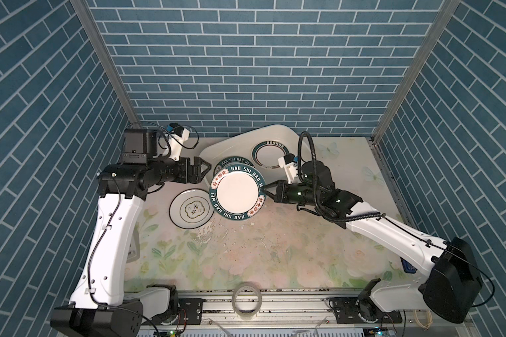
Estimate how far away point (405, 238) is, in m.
0.476
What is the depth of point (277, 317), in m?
0.745
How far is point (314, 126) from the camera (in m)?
1.221
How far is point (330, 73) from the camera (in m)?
0.999
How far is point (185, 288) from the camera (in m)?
0.802
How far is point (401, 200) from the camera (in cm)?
106.9
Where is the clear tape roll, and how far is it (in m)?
(243, 316), 0.723 m
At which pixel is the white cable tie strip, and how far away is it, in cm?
(315, 330), 72.5 cm
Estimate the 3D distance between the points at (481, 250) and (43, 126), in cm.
128.1
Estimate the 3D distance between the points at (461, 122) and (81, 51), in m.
1.257
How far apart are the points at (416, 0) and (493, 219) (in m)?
0.712
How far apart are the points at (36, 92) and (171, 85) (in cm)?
48.2
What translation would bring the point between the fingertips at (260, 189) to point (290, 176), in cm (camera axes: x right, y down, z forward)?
8.5, -4.3, -5.5
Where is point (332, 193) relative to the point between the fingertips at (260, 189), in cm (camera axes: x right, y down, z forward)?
17.7, -0.7, -14.9
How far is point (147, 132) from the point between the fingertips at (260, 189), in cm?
38.2
